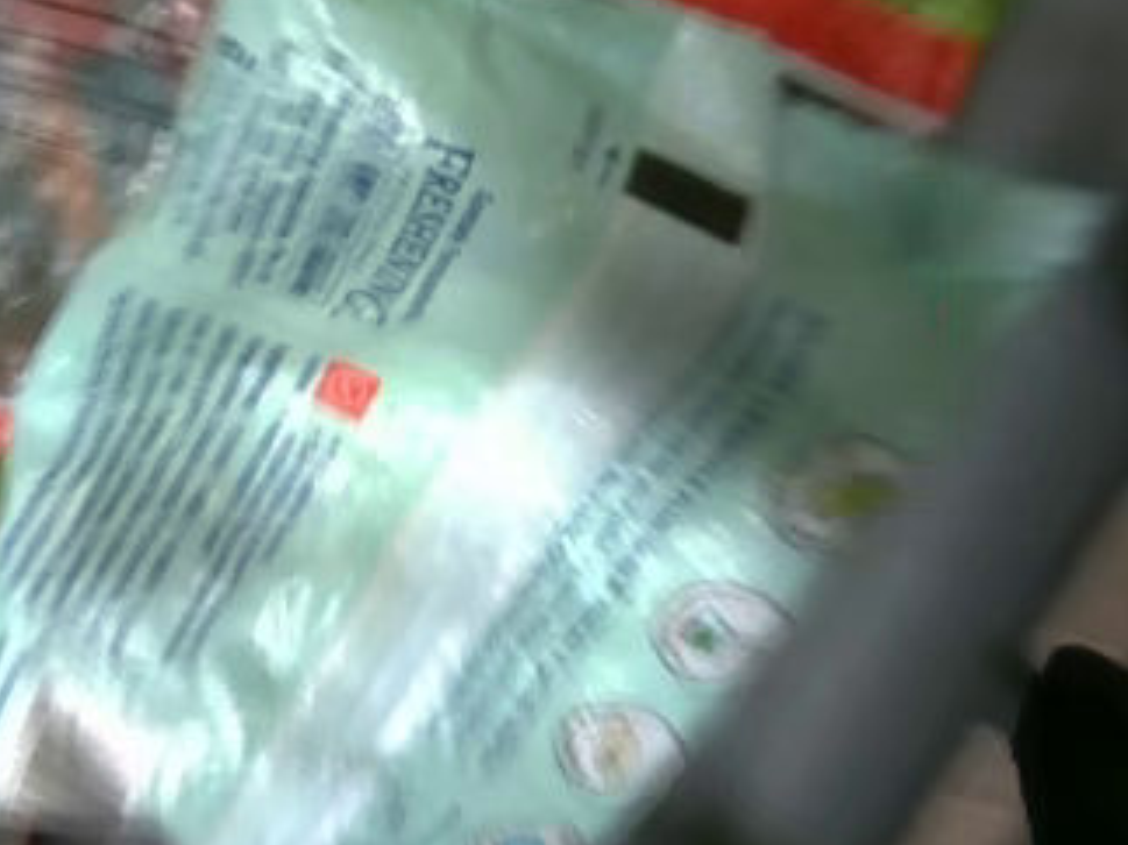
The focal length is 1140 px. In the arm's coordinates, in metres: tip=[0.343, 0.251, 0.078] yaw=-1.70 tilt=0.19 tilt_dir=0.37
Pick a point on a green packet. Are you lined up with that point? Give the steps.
Green packet: pixel (518, 343)
Where the gripper would land: (497, 445)
Offset right in the image ≈ 0.003 m
Offset up in the image ≈ 0.015 m
Image right, in the arm's axes = (cos(yaw), sin(yaw)) = (cos(-1.70), sin(-1.70)) = (-0.129, -0.992)
Image up, in the arm's axes = (-sin(yaw), cos(yaw)) = (0.992, -0.129)
Move = offset right × image right + offset up × image up = 0.003 × (-0.129, -0.992) + 0.015 × (0.992, -0.129) = (0.014, -0.005) m
Goal = tip + move = (0.343, 0.251) + (0.014, -0.005) = (0.357, 0.246) m
Length of the move = √(0.014² + (-0.005)²) = 0.015 m
Lined up (within 0.02 m)? 0.015 < 0.02, so yes
